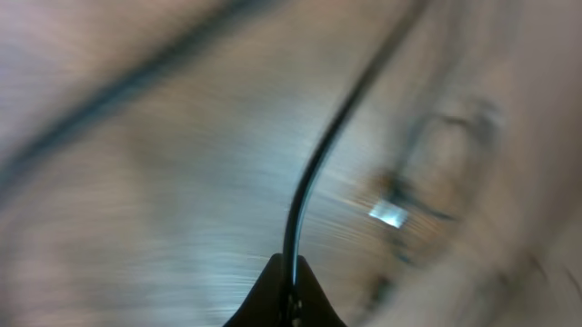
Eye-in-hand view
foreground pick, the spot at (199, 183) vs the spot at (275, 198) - The spot at (199, 183)
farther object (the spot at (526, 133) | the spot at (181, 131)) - The spot at (526, 133)
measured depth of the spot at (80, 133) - 88 millimetres
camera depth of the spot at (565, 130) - 395 millimetres
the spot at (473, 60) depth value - 193 millimetres
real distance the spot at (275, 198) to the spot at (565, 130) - 458 millimetres
